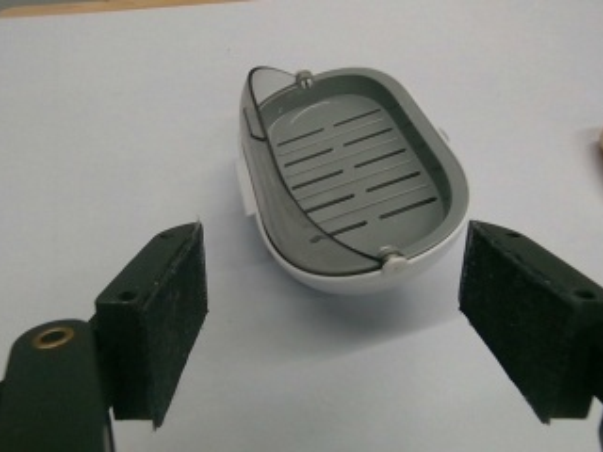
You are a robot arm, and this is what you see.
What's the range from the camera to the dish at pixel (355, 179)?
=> 0.192m
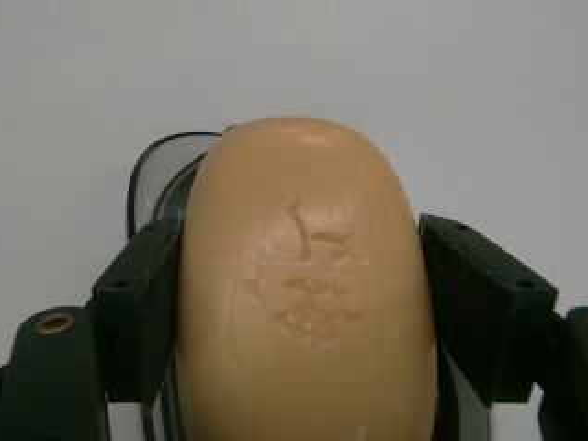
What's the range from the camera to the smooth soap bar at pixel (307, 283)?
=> 0.079m
